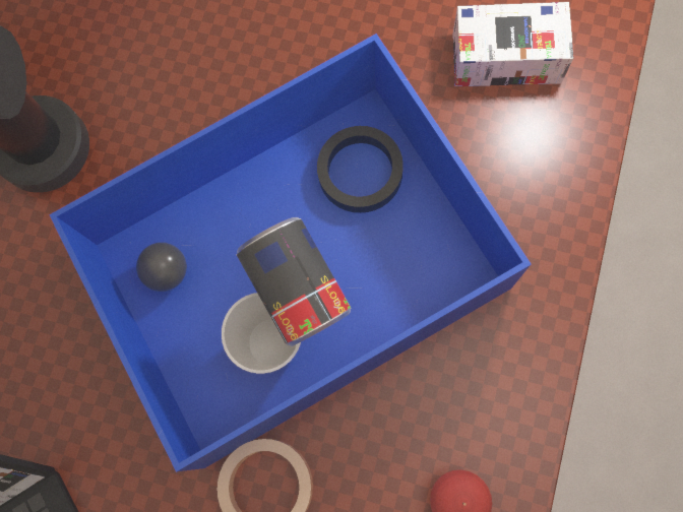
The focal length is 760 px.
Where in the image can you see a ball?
[161, 266]

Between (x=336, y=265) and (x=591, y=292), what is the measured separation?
290mm

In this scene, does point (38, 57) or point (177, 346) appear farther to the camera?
point (38, 57)

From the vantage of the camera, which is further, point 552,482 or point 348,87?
point 348,87

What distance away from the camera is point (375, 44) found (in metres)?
0.828

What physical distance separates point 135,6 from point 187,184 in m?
0.274

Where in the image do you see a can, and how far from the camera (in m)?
[293, 280], 0.718 m

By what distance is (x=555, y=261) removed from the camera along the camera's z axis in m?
0.875

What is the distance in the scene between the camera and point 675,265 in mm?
1485

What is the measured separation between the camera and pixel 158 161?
80.4 cm

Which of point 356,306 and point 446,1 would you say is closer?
point 356,306

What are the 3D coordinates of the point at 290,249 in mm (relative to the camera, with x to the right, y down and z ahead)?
(-49, -6, 721)

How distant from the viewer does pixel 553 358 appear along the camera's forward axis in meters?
0.849

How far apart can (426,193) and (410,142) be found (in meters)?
0.067

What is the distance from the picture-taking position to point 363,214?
898mm

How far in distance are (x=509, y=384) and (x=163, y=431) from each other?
0.377 metres

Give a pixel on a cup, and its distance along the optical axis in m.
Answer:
(254, 337), 0.865 m

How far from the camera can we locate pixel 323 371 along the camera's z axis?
2.808 feet

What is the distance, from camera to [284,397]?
851mm

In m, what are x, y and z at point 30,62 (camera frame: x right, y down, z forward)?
(-0.402, -0.251, 0.975)
